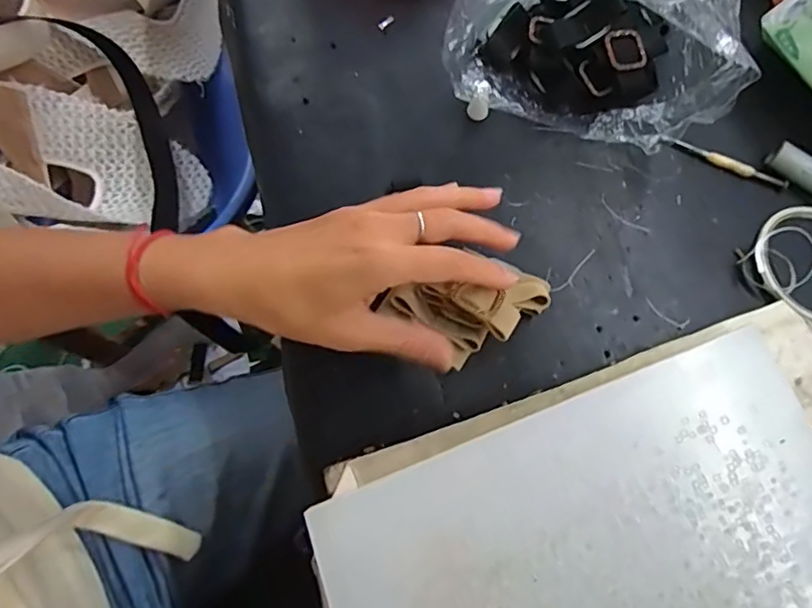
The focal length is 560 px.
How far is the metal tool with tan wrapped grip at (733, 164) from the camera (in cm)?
40.3
